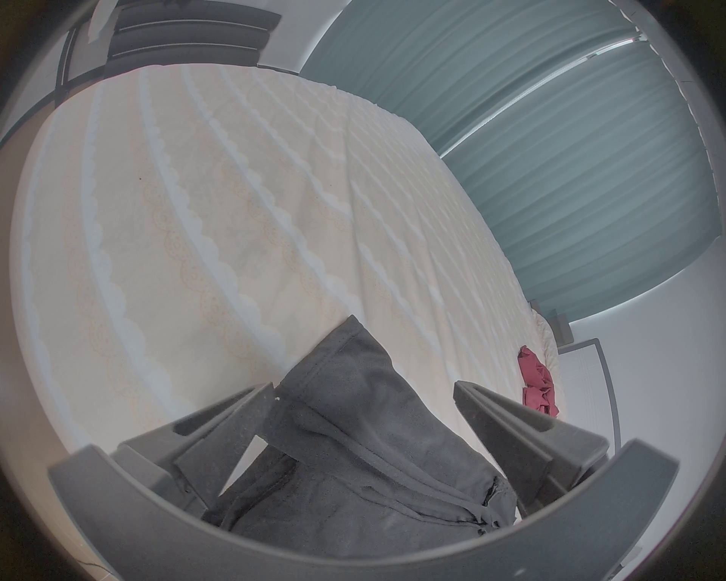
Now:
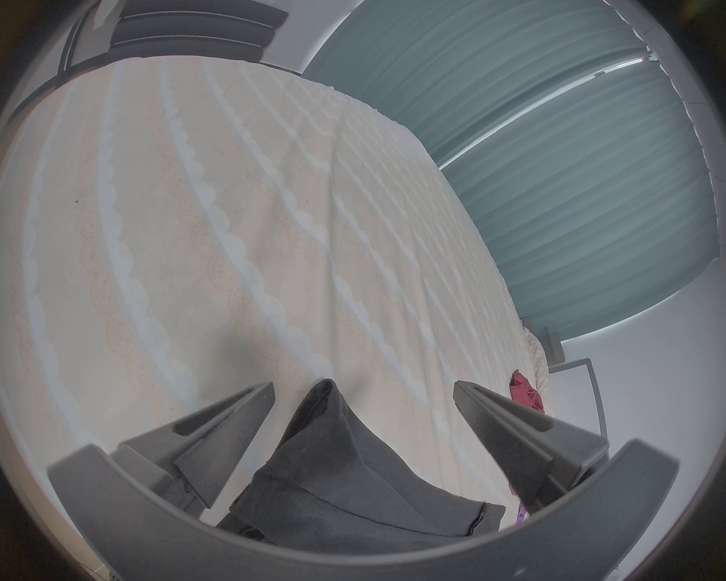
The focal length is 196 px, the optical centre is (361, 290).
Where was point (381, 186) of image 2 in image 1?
[388, 173]
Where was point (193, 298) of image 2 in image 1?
[255, 250]
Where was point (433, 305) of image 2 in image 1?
[440, 273]
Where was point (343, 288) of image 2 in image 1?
[365, 251]
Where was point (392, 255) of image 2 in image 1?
[402, 229]
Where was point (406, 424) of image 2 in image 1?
[424, 366]
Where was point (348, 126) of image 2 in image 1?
[354, 122]
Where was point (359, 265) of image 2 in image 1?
[376, 235]
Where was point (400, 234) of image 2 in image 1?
[407, 213]
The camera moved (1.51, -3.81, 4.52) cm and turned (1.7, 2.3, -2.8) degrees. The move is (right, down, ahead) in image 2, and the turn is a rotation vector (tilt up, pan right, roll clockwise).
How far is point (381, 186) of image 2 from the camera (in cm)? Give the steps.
In image 1: (388, 173)
Lens distortion: too large to triangulate
Estimated depth ≈ 34.0 cm
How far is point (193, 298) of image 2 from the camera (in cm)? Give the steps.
In image 1: (255, 250)
Lens distortion: too large to triangulate
Estimated depth ≈ 10.3 cm
